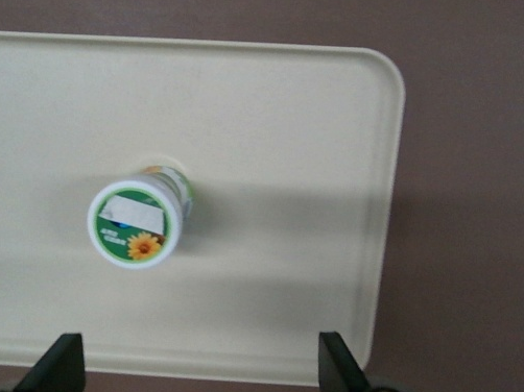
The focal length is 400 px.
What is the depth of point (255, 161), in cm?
30.9
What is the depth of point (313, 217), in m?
0.316
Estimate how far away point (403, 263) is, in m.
0.323
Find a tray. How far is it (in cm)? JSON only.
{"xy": [307, 155], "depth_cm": 30.7}
